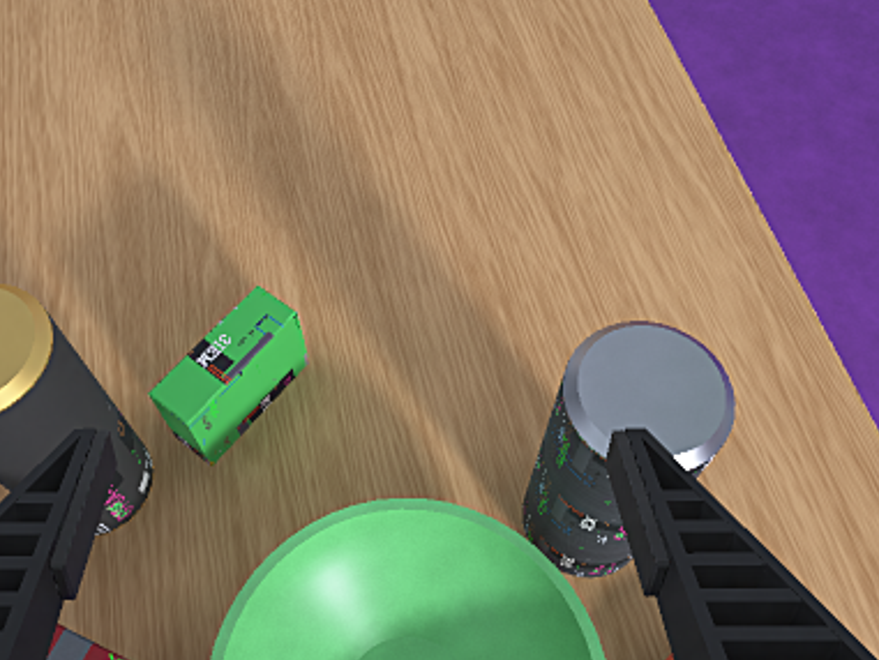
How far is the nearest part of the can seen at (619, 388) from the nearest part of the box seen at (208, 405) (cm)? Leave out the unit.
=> 12.2
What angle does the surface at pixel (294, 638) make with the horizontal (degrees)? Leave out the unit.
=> 40
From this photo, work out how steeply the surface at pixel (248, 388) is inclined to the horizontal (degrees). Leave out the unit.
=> 90
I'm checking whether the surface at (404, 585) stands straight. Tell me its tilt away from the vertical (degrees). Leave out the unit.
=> 52
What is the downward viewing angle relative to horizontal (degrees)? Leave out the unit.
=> 60
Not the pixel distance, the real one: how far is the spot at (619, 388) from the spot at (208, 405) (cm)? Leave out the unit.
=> 17.7
